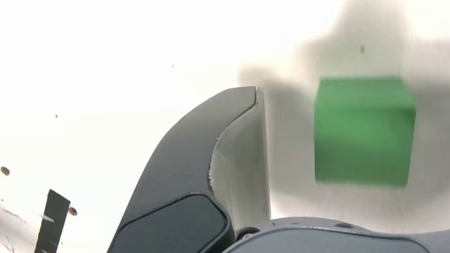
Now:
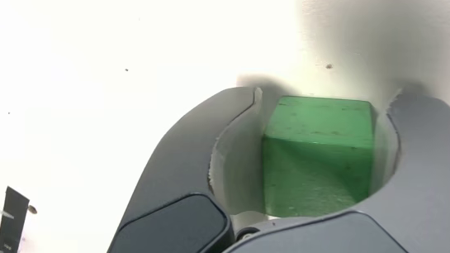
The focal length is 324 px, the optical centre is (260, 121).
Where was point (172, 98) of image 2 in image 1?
[217, 90]
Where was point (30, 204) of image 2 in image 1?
[70, 206]
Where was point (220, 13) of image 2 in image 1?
[264, 7]
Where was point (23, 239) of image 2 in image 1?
[61, 243]
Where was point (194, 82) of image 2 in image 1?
[238, 73]
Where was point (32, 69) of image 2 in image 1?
[82, 71]
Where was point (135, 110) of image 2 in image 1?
[180, 104]
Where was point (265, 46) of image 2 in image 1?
[306, 35]
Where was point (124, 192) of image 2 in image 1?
hidden
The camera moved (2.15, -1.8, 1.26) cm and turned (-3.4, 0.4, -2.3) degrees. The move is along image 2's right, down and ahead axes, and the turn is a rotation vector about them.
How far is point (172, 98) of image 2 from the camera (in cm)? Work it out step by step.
Match in image 1: (217, 90)
Lens distortion: small
Corrected for the turn = (217, 90) rotated by (3.4, -0.4, 2.3) degrees = (216, 69)
Disparity in x = 216 - 172 = 44 px
Pixels from centre = 216 - 260 = -44 px
Depth = (focal length × move right - pixels from centre × move ahead) / disparity = (324 × 2.15 - (-44) × 1.26) / 44 = (696.6 - (-55.44)) / 44 = 752.04 / 44 = 17.1 cm
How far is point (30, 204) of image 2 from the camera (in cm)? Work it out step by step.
Match in image 1: (70, 206)
Lens distortion: small
Corrected for the turn = (70, 206) rotated by (3.4, -0.4, 2.3) degrees = (67, 178)
Disparity in x = 67 - 30 = 37 px
Pixels from centre = 67 - 260 = -193 px
Depth = (focal length × move right - pixels from centre × move ahead) / disparity = (324 × 2.15 - (-193) × 1.26) / 37 = (696.6 - (-243.18)) / 37 = 939.78 / 37 = 25.4 cm
